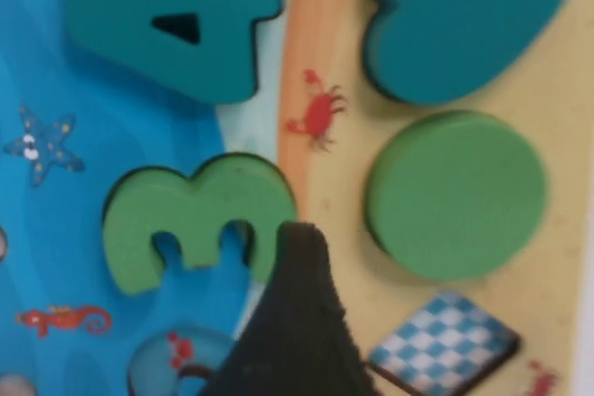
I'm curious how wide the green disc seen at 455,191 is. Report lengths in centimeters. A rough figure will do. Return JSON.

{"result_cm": 3}

